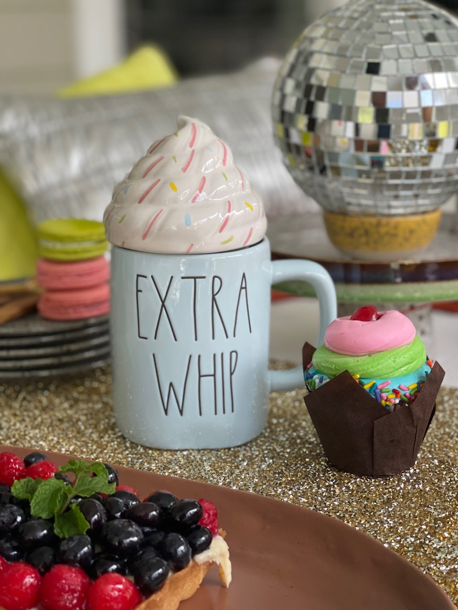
<question>What's the camera's distance to the whipped cream ceramic lid at column 185, row 198? Roughly is fine.</question>
<answer>638 millimetres</answer>
<question>How far back from the lens is the green frosting swirl at column 372, row 361? Roughly is fine.</question>
<answer>620 millimetres</answer>
<question>How much distance separates the camera from the brown tulip cupcake liner at column 369, row 423? Roughly is fine.</question>
<answer>619 millimetres</answer>
<question>The whipped cream ceramic lid at column 185, row 198 to the green frosting swirl at column 372, row 361, how far? Roughly is fine.</question>
<answer>139 millimetres</answer>
<question>Can you tell how far the light blue ceramic mug at column 199, row 344 is from the camera? Roughly is fine.</question>
<answer>660 millimetres</answer>
<question>need distance the cupcake at column 371, row 392 to the light blue ceramic mug at column 199, row 344
Roughly is fine.</question>
<answer>107 millimetres</answer>
<question>delta depth pixel column 346, row 228 vs the cupcake at column 371, row 392? Roughly is fine.</question>
<answer>148 millimetres</answer>
<question>Find the distance between pixel column 179, row 141 and the camera. Roughly is fine.</question>
<answer>651 millimetres</answer>
